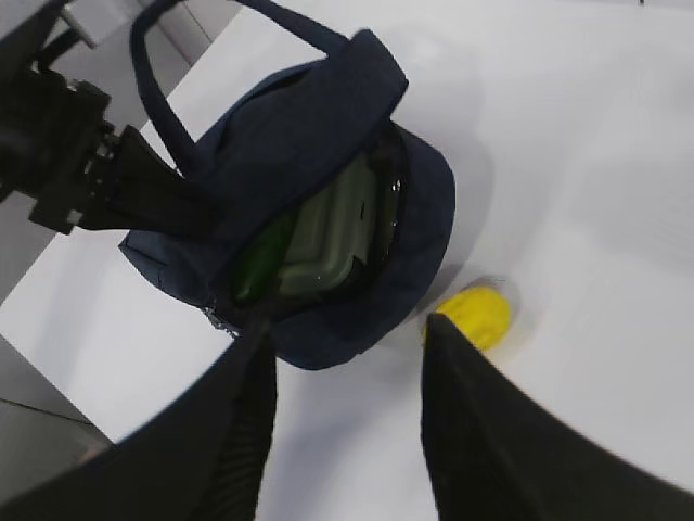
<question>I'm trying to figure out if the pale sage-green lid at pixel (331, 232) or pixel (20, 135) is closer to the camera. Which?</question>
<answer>Looks like pixel (20, 135).</answer>
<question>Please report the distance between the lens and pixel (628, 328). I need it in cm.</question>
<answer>Roughly 36.6 cm.</answer>
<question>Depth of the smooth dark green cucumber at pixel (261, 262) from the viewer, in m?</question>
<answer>I'd estimate 0.403 m.</answer>
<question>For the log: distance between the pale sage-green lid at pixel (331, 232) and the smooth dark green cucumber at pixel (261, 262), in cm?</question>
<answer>roughly 5.8 cm</answer>
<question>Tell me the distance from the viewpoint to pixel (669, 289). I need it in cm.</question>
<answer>It's roughly 36.8 cm from the lens.</answer>
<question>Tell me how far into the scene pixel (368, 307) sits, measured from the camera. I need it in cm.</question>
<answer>It's about 37.4 cm away.</answer>
